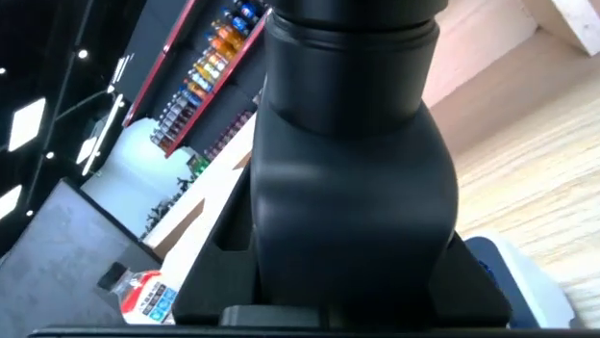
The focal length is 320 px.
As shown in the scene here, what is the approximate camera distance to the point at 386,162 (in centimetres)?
6.0

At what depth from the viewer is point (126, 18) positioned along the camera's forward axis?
380.3cm

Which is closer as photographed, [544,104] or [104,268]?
[544,104]

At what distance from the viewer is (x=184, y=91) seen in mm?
2174

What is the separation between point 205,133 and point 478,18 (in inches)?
87.73

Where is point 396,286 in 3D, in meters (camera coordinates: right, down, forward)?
(0.021, 0.025, 0.067)

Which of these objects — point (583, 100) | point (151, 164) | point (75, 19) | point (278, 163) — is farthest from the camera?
point (151, 164)

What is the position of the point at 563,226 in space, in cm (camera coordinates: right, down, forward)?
(18.3, 4.0, 21.8)

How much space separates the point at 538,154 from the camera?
0.883ft

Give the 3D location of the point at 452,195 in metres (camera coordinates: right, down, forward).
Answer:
(0.029, 0.005, 0.060)

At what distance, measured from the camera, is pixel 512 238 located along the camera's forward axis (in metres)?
0.241

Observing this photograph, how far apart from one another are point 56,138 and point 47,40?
1.538 metres

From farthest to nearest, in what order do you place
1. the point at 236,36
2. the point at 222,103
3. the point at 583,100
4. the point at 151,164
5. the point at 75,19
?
the point at 151,164 > the point at 75,19 > the point at 222,103 > the point at 236,36 > the point at 583,100

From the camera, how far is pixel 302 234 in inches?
2.34

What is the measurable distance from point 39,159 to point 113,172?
35.91 inches

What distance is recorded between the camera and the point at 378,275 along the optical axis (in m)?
0.065

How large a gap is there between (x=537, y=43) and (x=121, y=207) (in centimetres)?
566.8

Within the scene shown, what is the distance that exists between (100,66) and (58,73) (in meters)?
0.482

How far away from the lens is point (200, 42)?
6.823 ft

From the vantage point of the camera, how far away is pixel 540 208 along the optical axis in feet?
0.782

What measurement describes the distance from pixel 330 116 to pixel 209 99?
2204mm

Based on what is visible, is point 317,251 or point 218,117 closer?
point 317,251

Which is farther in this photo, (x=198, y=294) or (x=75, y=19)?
(x=75, y=19)
